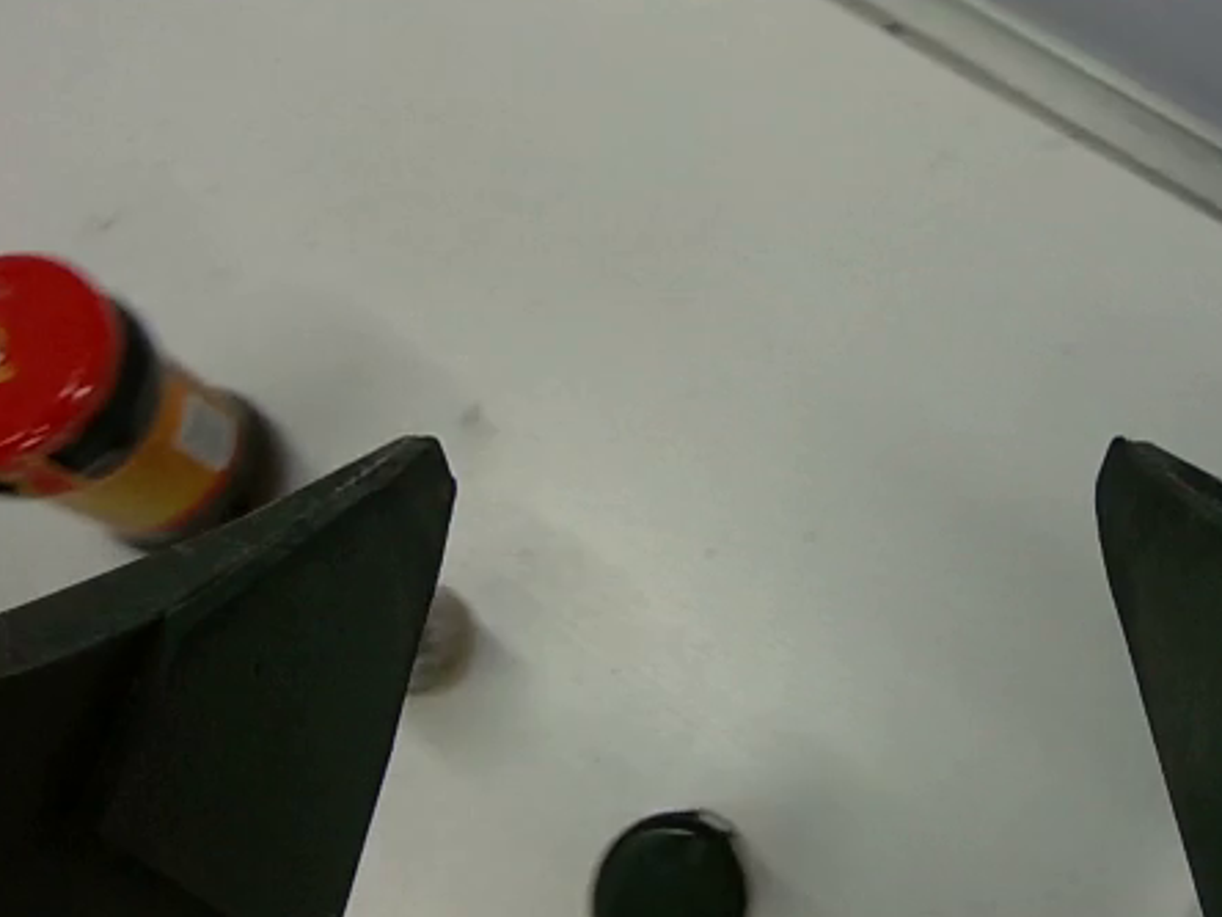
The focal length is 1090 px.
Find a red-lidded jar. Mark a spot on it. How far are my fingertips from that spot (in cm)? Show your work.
Where the fingertips would meet: at (766, 459), depth ≈ 14.9 cm
Red-lidded jar: at (39, 392), depth ≈ 29.5 cm
Ahead = object depth − fingertip depth = 29.5 − 14.9 = 14.6 cm
Right of the fingertips ≈ -20.0 cm
Down from the fingertips ≈ 0.3 cm
Distance = √(ahead² + right² + down²) = √(14.6² + (-20.0)² + 0.3²) = 24.8 cm
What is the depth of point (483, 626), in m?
0.40
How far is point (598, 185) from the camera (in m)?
0.48
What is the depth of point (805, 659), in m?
0.40
